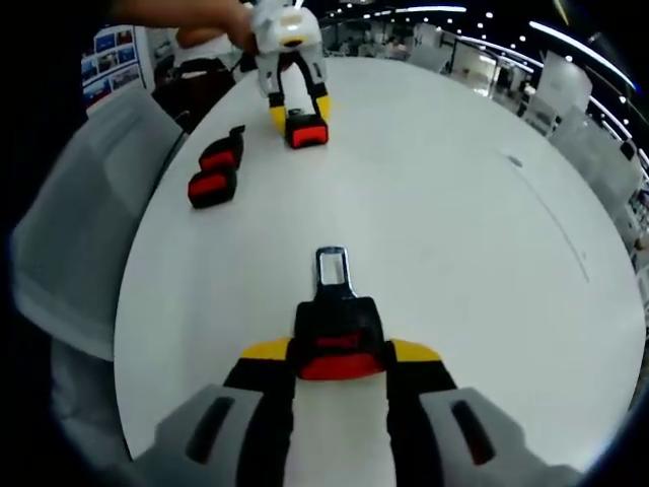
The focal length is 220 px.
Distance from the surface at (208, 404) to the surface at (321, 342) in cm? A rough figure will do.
Straight line: 7 cm.
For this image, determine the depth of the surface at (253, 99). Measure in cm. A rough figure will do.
About 43 cm.
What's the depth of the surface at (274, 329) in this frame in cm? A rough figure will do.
It's about 13 cm away.
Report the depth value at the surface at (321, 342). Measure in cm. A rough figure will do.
I'd estimate 10 cm.
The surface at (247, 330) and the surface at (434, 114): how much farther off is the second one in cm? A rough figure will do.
I'd say 22 cm.
